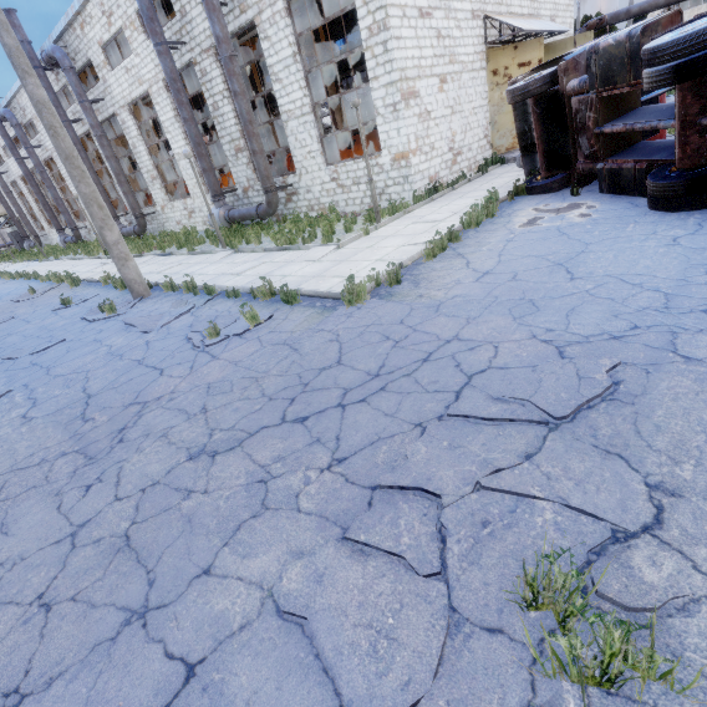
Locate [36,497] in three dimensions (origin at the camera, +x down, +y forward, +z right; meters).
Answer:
(1.51, 4.14, -3.31)

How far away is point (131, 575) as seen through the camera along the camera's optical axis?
2.96 metres

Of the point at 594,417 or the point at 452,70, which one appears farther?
the point at 452,70

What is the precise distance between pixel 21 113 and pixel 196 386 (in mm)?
40075

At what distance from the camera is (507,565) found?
7.65ft

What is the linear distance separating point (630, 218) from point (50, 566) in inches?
384

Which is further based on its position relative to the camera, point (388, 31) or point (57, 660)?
point (388, 31)

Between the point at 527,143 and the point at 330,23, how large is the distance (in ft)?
94.9

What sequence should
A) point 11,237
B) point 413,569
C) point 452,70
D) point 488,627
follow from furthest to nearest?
1. point 11,237
2. point 452,70
3. point 413,569
4. point 488,627

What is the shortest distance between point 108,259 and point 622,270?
2379cm

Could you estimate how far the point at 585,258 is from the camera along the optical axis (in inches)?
249

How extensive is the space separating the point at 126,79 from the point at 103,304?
17610 mm

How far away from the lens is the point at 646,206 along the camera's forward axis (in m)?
7.92

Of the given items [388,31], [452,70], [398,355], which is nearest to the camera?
[398,355]

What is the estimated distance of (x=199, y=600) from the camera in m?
2.65

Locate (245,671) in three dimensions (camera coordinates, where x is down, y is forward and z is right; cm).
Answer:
(180, 219, -61)

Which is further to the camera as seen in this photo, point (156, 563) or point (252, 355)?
point (252, 355)

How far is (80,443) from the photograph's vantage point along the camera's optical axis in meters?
4.92

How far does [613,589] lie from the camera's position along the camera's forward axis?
6.72ft

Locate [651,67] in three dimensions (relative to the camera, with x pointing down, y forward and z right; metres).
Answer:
(-4.52, 6.47, 4.74)

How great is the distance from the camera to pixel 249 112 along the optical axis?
15742mm

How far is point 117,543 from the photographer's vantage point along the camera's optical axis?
3.29 metres

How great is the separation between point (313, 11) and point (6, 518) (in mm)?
32468
